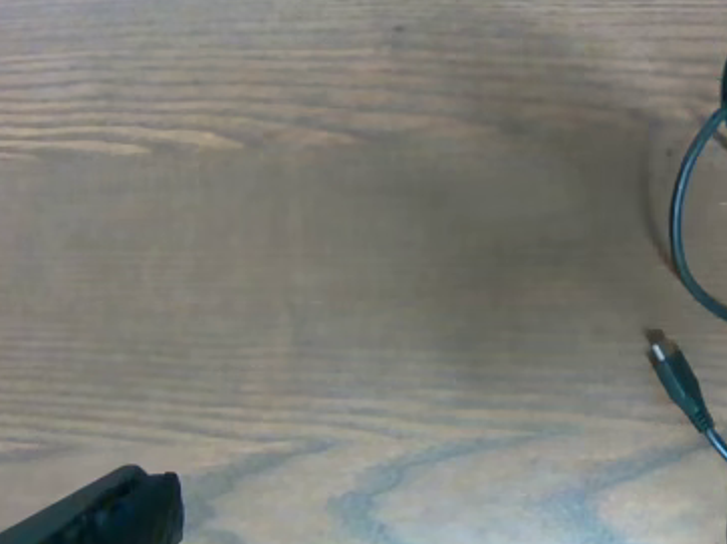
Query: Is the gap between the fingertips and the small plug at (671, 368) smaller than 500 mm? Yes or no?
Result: Yes.
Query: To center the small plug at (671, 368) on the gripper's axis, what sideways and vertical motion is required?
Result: 113 mm to the right and 126 mm down.
